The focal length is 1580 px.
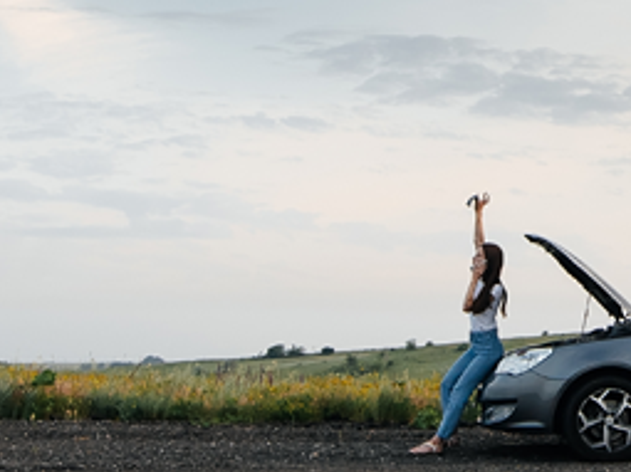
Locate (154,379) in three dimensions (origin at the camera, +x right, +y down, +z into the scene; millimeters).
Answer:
(-1672, 1600, 19059)

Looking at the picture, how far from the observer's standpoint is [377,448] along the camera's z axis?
13689 mm

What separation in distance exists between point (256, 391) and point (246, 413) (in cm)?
64

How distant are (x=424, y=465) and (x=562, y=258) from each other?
212 centimetres

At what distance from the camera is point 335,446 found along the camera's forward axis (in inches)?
546

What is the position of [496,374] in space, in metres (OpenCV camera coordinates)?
(1.47, 1.14, 13.01)

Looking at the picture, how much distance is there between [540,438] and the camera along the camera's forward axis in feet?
46.4

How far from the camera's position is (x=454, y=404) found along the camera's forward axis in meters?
13.1

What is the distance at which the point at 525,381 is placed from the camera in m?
12.7

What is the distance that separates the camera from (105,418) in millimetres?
17411

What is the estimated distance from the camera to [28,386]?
1847 cm

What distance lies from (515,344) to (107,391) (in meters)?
5.64

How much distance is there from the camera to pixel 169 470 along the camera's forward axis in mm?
12317

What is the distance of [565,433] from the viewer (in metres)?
12.4

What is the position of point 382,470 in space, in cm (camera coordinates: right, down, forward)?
(52, 172, 1196)

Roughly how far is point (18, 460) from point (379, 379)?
21.7 feet
